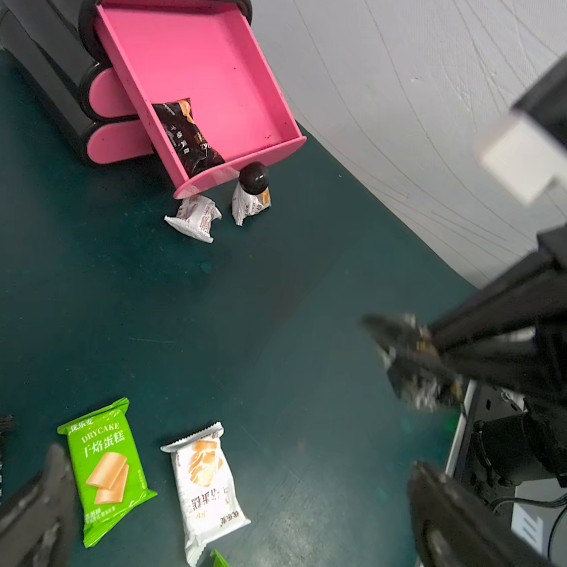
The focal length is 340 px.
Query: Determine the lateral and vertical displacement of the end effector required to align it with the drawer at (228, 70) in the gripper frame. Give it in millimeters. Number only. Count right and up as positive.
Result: [-15, +118]
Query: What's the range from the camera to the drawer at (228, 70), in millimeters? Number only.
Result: 367
